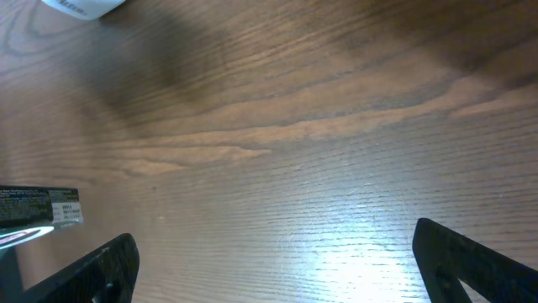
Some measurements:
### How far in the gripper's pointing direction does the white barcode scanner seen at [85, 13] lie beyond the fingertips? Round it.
The white barcode scanner seen at [85, 13]: 29 centimeters.

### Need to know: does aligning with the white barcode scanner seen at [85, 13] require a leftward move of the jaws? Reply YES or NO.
YES

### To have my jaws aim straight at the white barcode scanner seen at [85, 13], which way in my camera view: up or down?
Shift up.

